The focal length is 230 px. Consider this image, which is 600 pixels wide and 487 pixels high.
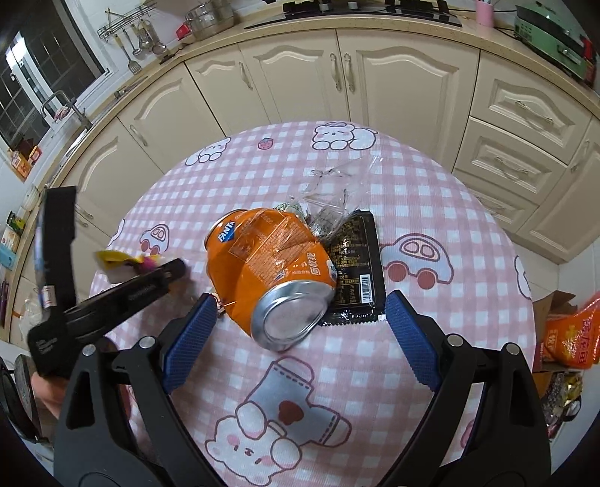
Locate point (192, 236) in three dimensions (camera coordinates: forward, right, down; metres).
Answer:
(0.242, -0.123, 0.006)

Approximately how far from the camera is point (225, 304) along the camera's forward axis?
166mm

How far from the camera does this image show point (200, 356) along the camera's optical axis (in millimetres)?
172

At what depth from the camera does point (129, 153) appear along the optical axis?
78.8 cm

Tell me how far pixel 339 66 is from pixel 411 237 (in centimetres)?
65.2

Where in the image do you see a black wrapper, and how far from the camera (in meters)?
(356, 259), 0.171 meters

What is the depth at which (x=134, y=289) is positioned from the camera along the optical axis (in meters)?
0.113

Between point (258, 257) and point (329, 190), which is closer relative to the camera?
point (258, 257)

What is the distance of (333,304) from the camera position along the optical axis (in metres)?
0.165

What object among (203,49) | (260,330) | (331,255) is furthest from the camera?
(203,49)

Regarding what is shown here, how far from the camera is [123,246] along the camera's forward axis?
0.894 feet

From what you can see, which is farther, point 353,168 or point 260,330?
point 353,168

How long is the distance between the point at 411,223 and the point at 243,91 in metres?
0.968

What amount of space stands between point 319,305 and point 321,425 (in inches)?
3.78

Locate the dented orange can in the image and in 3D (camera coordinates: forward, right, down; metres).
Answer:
(270, 270), at (0.151, -0.020, 0.026)

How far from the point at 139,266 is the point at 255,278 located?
115 mm

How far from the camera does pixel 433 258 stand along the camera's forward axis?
16.8 centimetres

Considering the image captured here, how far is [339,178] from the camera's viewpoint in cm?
23.1

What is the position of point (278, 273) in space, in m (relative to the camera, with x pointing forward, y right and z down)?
(0.147, -0.014, 0.028)
